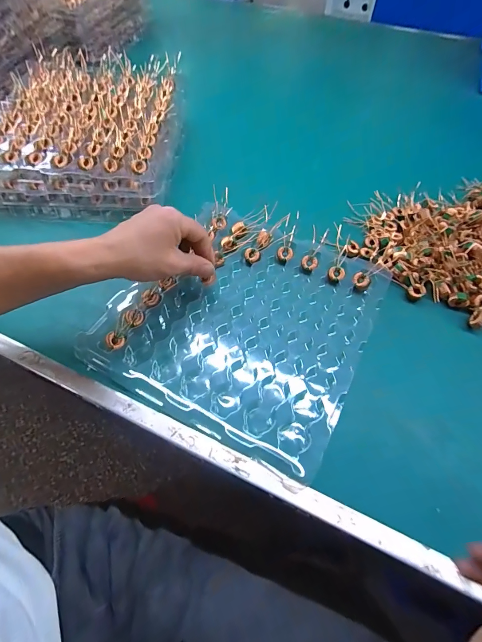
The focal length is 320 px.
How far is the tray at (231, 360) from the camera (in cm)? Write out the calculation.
Edge pixels: (106, 302), (339, 420)
Real size ≈ 31.7 cm
Size in the image = sqrt((339 - 106)^2 + (420 - 302)^2) = 261 px
Depth = focal length * real size / size in the image = 320 * 31.7 / 261 = 38.9 cm
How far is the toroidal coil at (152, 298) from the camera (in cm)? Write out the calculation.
Edge pixels: (151, 288), (151, 308)
Real size ≈ 2.4 cm
Size in the image = 308 - 288 = 20 px
Depth = focal length * real size / size in the image = 320 * 2.4 / 20 = 38.4 cm
